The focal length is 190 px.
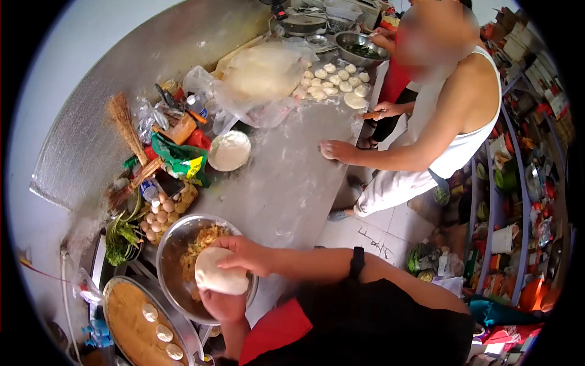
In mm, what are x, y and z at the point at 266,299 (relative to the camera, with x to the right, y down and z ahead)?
(-98, 390, 544)

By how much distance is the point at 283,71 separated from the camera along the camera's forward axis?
83.8 centimetres

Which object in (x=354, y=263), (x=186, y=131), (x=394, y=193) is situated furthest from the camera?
(x=394, y=193)

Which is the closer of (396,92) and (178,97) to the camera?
(178,97)

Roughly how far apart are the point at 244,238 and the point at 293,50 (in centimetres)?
103.2

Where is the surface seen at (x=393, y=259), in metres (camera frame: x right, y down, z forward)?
(0.892, 0.676, 1.428)

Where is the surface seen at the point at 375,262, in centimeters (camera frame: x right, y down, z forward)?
(15.4, 15.1, 31.6)

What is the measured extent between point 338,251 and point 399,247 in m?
1.50

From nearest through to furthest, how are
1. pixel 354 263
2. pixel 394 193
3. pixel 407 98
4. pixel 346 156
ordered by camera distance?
pixel 354 263 → pixel 346 156 → pixel 394 193 → pixel 407 98

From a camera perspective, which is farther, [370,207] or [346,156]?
[370,207]

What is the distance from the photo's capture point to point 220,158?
2.225 ft

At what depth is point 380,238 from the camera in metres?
1.46

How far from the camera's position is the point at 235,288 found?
11.87 inches

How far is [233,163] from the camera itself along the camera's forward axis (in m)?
0.65

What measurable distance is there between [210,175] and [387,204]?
33.85 inches

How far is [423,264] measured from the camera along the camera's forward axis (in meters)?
1.15

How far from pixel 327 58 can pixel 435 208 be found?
70.74 inches

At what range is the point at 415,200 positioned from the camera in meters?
1.58

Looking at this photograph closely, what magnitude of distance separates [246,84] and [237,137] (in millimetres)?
300

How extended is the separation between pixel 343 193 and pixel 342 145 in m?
0.79

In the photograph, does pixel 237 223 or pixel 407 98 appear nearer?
pixel 237 223

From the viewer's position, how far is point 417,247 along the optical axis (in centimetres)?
126.8

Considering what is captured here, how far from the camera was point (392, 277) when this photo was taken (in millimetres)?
249
